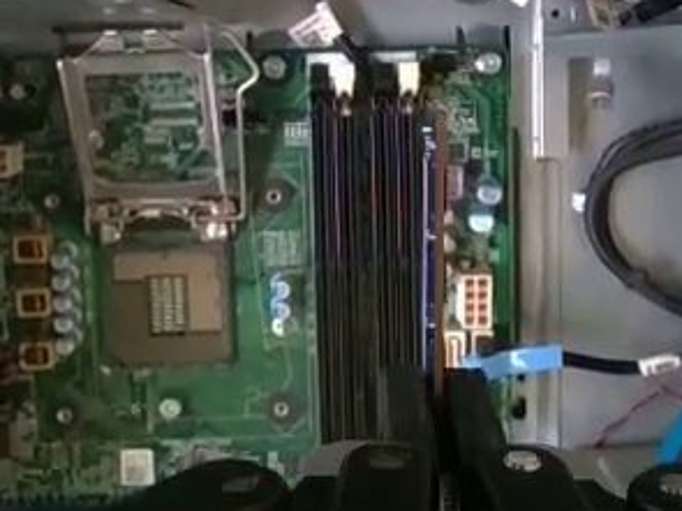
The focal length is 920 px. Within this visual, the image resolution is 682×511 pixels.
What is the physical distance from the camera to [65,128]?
0.999 feet

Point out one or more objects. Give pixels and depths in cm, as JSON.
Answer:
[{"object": "processor socket", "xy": [167, 310], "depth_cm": 31.8}]

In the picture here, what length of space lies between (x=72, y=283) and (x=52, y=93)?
0.064 meters

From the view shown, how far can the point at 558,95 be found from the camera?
1.006 ft

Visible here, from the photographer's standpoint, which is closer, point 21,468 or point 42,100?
point 42,100

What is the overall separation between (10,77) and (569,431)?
0.235m

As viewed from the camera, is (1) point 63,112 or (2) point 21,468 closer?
(1) point 63,112

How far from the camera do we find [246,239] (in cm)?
31.4

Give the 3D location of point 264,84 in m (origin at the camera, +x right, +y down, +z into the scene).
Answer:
(-0.026, -0.057, 0.303)

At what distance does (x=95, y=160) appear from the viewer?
0.998 ft

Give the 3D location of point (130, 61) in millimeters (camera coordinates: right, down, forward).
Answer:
(-64, -59, 276)

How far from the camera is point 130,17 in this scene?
235mm

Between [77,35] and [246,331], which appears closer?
[77,35]

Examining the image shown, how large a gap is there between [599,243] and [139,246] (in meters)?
0.160

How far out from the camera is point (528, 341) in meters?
0.330

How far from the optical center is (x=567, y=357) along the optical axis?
12.34 inches

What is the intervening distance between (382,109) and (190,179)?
6.8 cm

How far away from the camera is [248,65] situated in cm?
29.5
